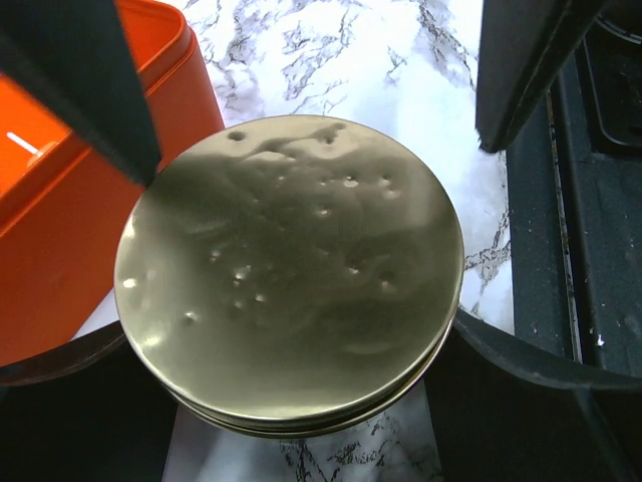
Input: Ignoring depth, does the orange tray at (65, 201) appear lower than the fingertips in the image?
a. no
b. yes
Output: a
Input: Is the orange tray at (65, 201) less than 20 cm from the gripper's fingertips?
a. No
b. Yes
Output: b
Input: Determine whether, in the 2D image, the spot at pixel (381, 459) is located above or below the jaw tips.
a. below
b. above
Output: a
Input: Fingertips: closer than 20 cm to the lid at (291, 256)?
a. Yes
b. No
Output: a
